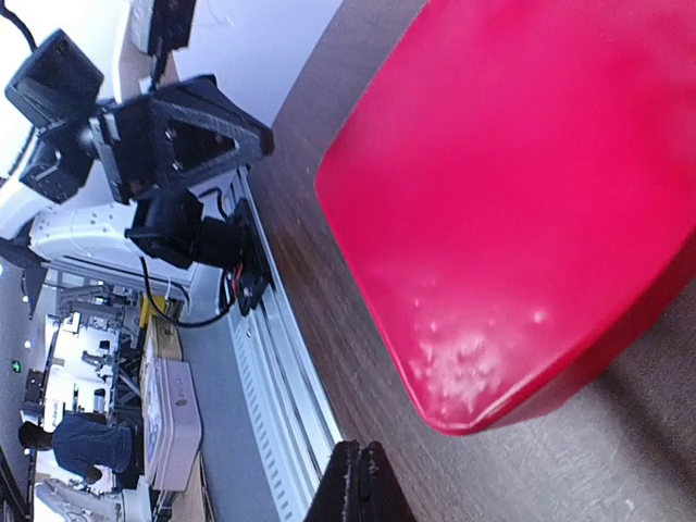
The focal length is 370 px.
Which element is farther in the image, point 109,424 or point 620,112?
point 109,424

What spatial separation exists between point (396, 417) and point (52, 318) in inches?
181.63

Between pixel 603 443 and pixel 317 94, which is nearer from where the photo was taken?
pixel 603 443

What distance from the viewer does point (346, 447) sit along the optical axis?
0.281 feet

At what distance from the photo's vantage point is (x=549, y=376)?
8.8 centimetres

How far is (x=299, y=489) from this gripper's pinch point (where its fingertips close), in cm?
22.7

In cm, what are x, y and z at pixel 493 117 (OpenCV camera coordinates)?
(5.2, -5.2, 12.4)

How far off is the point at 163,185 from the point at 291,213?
0.633ft

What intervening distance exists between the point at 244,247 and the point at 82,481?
105.15 inches

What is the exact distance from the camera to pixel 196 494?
441 mm

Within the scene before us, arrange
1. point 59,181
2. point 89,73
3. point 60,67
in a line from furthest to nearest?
1. point 59,181
2. point 89,73
3. point 60,67

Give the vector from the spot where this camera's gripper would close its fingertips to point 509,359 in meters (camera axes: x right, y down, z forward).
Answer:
(0.045, -0.025, 0.008)

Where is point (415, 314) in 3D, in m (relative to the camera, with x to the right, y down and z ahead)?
(0.023, 0.021, 0.136)

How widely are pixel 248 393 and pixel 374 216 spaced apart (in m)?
0.29

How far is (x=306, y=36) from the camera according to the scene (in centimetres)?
52.1

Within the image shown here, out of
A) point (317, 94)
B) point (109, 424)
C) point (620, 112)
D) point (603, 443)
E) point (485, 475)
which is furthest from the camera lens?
point (109, 424)

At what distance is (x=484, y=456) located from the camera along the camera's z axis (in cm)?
15.9

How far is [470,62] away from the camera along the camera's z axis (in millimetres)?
139

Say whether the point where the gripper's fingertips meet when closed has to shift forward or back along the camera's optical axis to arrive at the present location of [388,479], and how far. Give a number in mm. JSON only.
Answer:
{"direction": "back", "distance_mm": 22}

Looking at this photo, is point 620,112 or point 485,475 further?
point 485,475

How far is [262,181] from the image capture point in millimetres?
504

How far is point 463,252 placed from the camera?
0.12 meters

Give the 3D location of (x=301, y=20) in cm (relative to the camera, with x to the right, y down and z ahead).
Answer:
(-8.3, -38.2, 50.3)

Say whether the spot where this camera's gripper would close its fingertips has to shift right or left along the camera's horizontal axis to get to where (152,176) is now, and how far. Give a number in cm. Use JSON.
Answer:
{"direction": "left", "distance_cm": 13.1}

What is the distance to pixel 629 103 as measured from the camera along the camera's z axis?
81 mm

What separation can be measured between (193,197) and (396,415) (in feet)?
1.13

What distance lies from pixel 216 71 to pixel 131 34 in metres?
0.40
